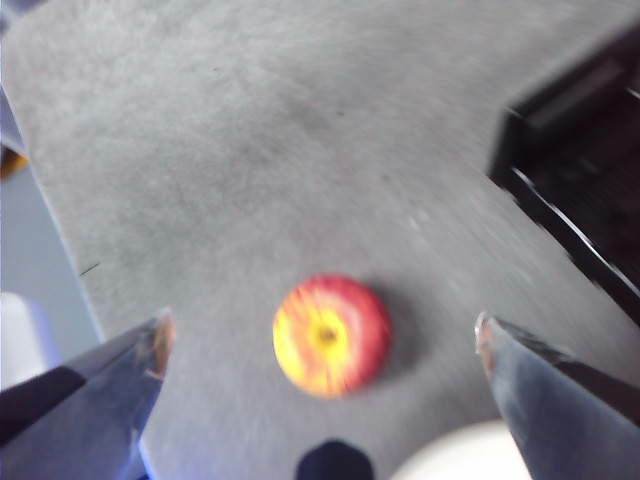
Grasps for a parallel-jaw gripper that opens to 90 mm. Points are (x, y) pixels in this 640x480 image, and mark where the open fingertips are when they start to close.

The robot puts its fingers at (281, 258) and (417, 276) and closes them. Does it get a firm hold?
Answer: No

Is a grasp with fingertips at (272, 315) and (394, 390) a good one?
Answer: Yes

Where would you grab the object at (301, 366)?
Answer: [[285, 396], [385, 284]]

